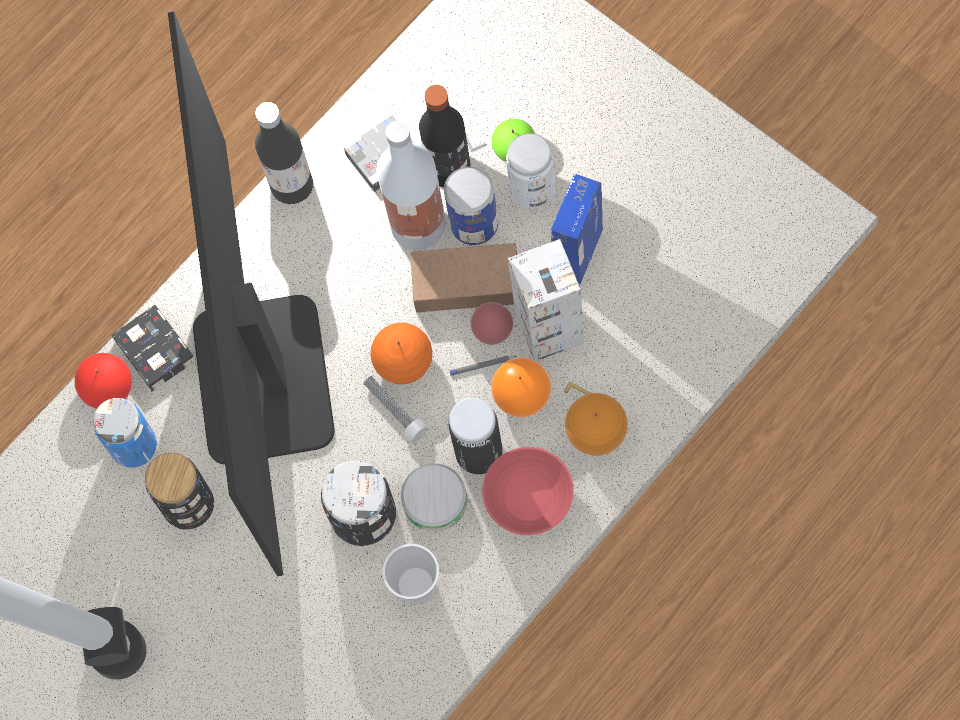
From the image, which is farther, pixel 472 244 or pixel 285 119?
pixel 285 119

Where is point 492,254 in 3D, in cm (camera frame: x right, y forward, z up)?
(1.7, 310.7, 14.1)

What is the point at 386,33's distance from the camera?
4.082 m

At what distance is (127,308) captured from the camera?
3941 mm

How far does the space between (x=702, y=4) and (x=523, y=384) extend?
127.7 cm

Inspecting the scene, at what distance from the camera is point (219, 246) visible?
2815mm

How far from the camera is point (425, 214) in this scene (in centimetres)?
306.1

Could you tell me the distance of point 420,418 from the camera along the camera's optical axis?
3085mm

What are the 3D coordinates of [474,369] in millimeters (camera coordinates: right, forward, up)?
(-7, 3099, -13)

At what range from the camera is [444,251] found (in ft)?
10.213

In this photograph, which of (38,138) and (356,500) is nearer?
(356,500)

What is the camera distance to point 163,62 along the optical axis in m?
4.090

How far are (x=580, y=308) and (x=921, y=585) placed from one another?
1.018m

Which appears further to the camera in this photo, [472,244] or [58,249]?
[58,249]

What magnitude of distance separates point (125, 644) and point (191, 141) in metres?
0.651

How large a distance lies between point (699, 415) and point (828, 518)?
758mm

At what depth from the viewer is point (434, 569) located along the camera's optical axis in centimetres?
296.4
